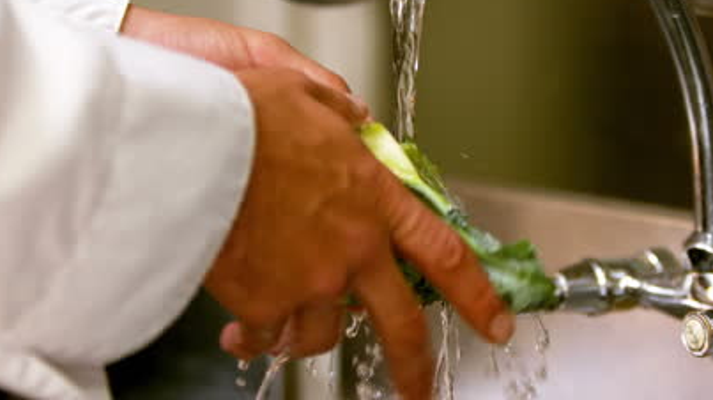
**how far apart the cuff of sleeve seen at (151, 206) and the broccoli seen at (485, 246)
Measure in metres.**
0.16 meters

**Depth of the broccoli from the viewer? Measure in metres.**
0.78 meters

**Along the viewing direction, how far away is the cuff of sleeve seen at (151, 206)? Measure in metres.**
0.71 meters

**I'd like the distance from the camera to pixel (45, 140). Measure in metres.**
0.69 meters

**Pixel (52, 321) and pixel (107, 64): distance? Measure in metres.**
0.11 meters

**the depth at pixel (133, 246)? Measure in metres.**
0.71 meters

**distance camera pixel (107, 64)
Measure in metres.**
0.70 meters

**Tell me how far into the scene pixel (52, 321) sits, measured from the camera. Measure in metres.**
0.72 meters

